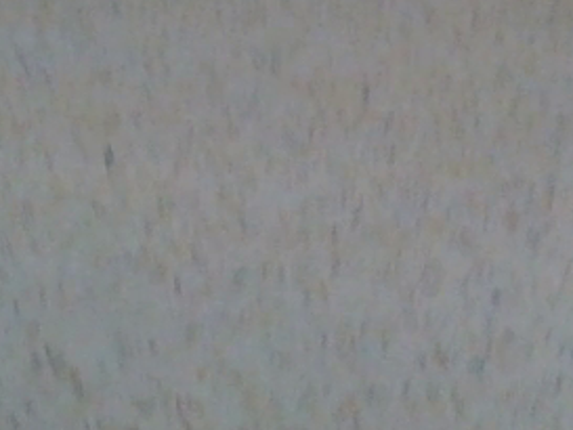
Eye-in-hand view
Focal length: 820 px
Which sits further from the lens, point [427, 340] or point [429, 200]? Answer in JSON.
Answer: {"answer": "point [429, 200]"}
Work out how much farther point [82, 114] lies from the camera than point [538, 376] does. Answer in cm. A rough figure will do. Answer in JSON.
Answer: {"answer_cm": 6}
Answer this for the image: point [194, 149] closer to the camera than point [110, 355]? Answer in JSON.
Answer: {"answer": false}
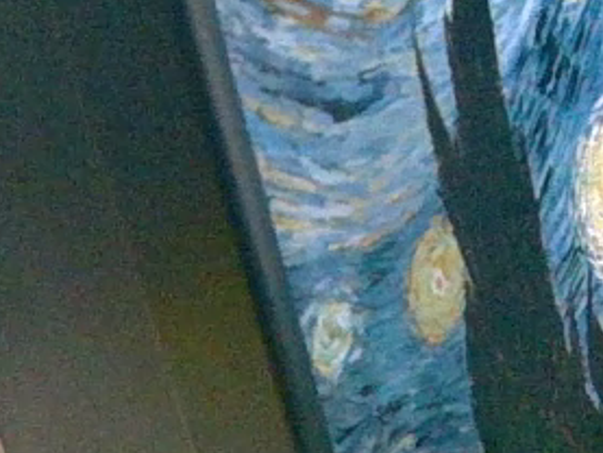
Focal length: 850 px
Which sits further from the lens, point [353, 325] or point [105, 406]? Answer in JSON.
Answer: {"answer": "point [105, 406]"}
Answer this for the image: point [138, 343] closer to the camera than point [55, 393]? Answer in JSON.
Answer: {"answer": true}
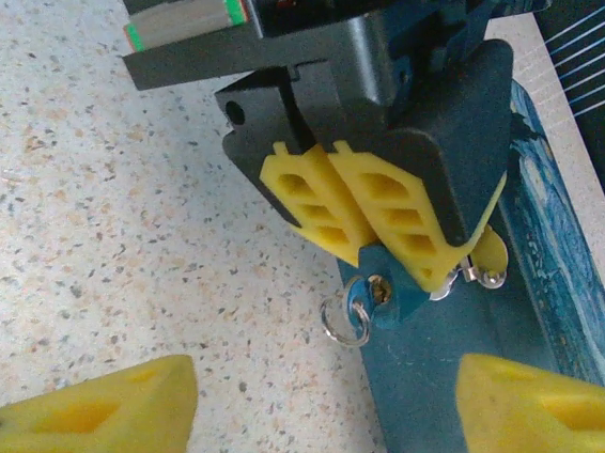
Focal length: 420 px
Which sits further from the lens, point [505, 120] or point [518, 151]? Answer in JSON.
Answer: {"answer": "point [518, 151]"}
